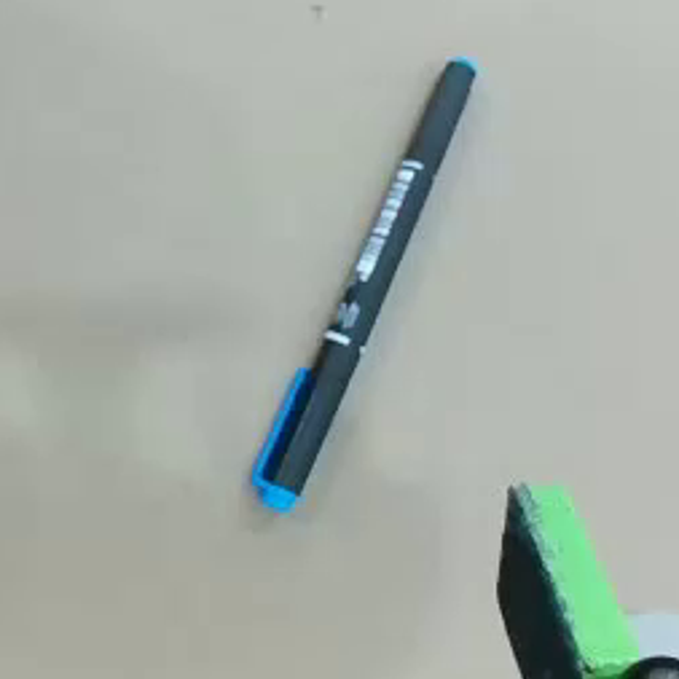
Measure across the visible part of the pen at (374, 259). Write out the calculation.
Actual size ≈ 13.1 cm
Edge pixels: (267, 502), (463, 60)
Apparent size = √((463 − 267)² + (502 − 60)²) = 484 px
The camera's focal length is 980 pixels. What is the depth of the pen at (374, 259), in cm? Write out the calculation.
Distance = focal length × actual size ÷ apparent size = 980 × 13.1 ÷ 484 = 26.5 cm
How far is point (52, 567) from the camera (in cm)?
23.9
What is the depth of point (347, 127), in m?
0.260
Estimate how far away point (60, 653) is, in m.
0.238
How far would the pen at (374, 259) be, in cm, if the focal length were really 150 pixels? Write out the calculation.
Distance = focal length × actual size ÷ apparent size = 150 × 13.1 ÷ 484 = 4.1 cm
